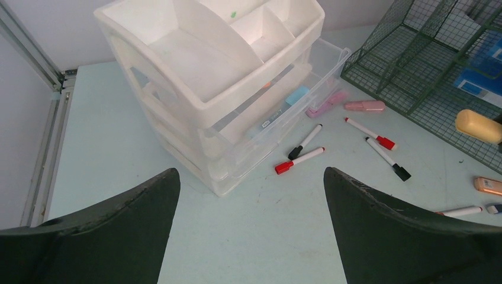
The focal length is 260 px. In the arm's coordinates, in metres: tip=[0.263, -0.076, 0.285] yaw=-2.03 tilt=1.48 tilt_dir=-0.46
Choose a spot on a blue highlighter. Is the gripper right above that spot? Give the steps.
Blue highlighter: at (255, 131)
Spot straight below the gripper: (250, 260)
Offset right in the picture ≈ 0.007 m
Offset up in the picture ≈ 0.127 m
Picture right, in the arm's axes = (cos(yaw), sin(yaw)) = (cos(-2.03), sin(-2.03)) = (-0.443, -0.896)
Picture up, in the arm's axes = (-sin(yaw), cos(yaw)) = (0.896, -0.443)
Move = offset right × picture right + offset up × picture up = 0.007 × (-0.443, -0.896) + 0.127 × (0.896, -0.443) = (0.111, -0.063) m
New position = tip + move = (0.263, -0.076) + (0.111, -0.063) = (0.374, -0.139) m
Distance to move = √(0.111² + (-0.063)²) = 0.128 m
Lined up (within 0.02 m)? 0.128 ≥ 0.02, so no
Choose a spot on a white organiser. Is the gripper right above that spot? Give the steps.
White organiser: at (203, 50)
Spot straight below the gripper: (250, 260)
Offset right in the picture ≈ -0.060 m
Offset up in the picture ≈ 0.214 m
Picture right, in the arm's axes = (cos(yaw), sin(yaw)) = (cos(-2.03), sin(-2.03)) = (-0.443, -0.896)
Picture up, in the arm's axes = (-sin(yaw), cos(yaw)) = (0.896, -0.443)
Move = offset right × picture right + offset up × picture up = -0.060 × (-0.443, -0.896) + 0.214 × (0.896, -0.443) = (0.218, -0.041) m
New position = tip + move = (0.263, -0.076) + (0.218, -0.041) = (0.481, -0.117) m
Distance to move = √(0.218² + (-0.041)²) = 0.222 m
Lined up (within 0.02 m)? 0.222 ≥ 0.02, so no
